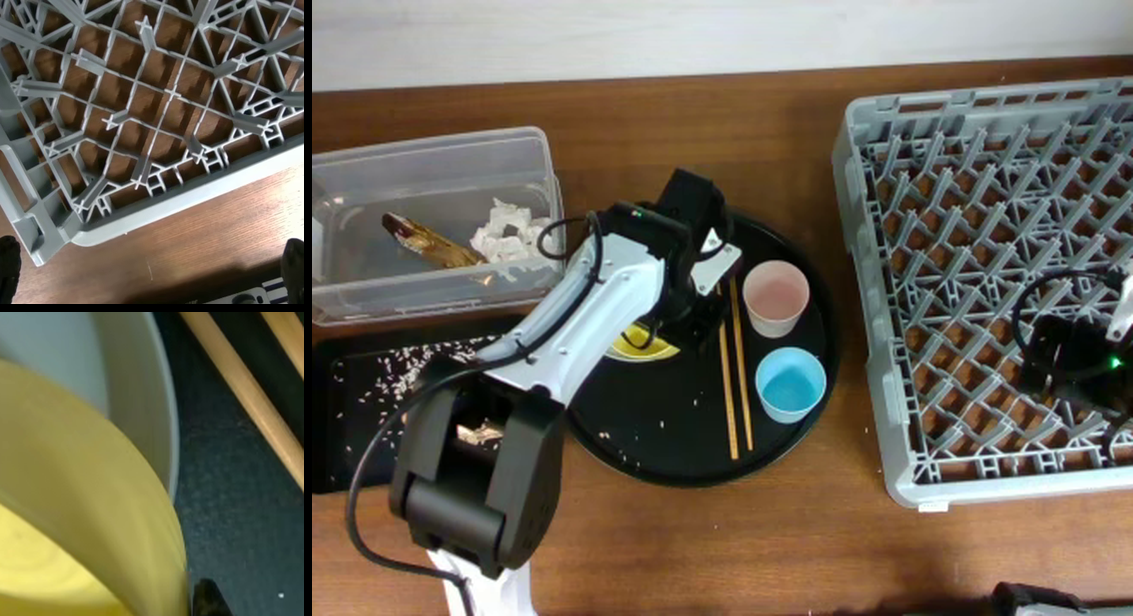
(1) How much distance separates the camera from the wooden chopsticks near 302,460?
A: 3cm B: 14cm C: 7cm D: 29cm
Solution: B
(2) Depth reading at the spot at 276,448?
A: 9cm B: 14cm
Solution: B
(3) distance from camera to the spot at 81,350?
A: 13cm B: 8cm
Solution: A
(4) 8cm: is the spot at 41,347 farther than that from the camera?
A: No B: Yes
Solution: B
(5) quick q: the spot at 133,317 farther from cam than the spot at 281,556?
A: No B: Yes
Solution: A
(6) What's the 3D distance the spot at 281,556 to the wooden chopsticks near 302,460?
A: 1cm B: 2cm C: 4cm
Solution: C
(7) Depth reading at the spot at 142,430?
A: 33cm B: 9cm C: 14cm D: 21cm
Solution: C
